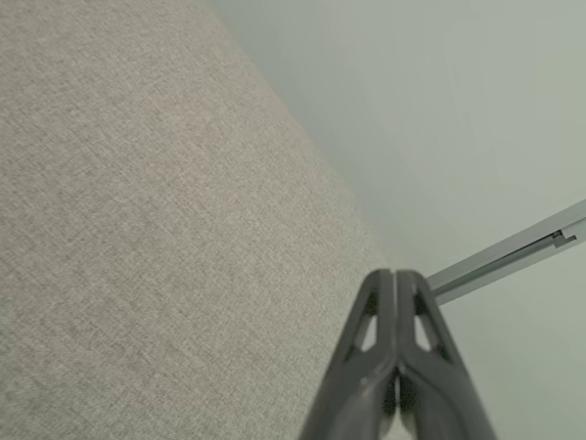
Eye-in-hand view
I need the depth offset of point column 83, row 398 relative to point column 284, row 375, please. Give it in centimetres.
-7.5 cm
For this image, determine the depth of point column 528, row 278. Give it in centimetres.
80.9 cm
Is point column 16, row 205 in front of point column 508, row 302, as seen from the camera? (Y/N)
Y
